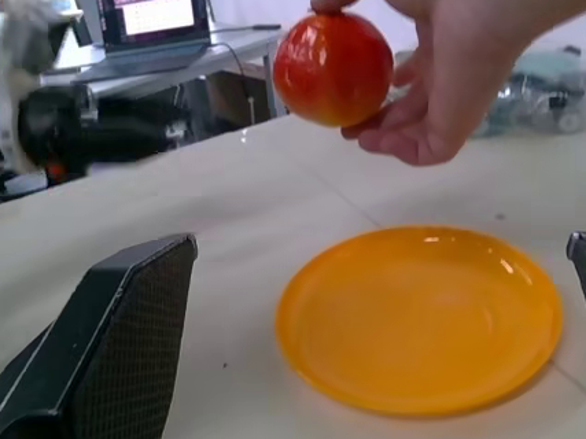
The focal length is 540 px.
the spot at pixel column 317, row 320 depth from viewpoint	40.3 centimeters
which farther the plate at column 420, row 316 vs the apple at column 334, row 66	the plate
closest to lens, the spot at pixel column 113, row 309 or the spot at pixel column 137, row 129	the spot at pixel column 113, row 309
